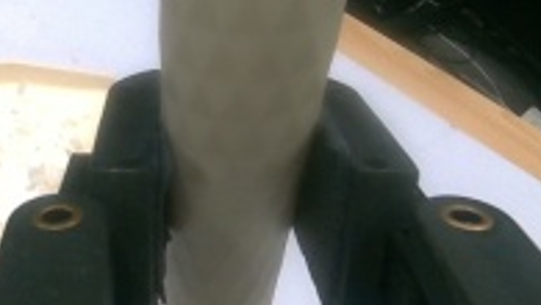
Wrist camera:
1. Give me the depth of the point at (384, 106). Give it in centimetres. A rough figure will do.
It's about 47 cm away.
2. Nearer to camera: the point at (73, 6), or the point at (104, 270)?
The nearer one is the point at (104, 270).
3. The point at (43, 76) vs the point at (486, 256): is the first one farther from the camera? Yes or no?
yes
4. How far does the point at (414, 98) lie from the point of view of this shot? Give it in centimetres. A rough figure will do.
The point at (414, 98) sits about 52 cm away.
